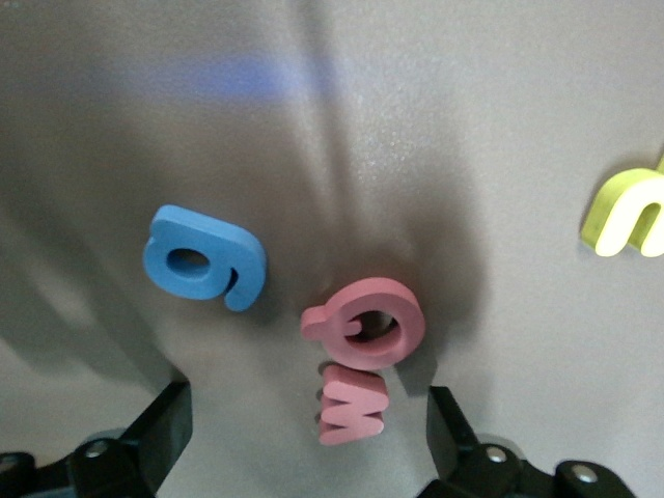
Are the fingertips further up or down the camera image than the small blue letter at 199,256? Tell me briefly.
The fingertips are further down in the camera image.
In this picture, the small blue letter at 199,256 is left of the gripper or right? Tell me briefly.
From the hand's current position, the small blue letter at 199,256 is to the left.
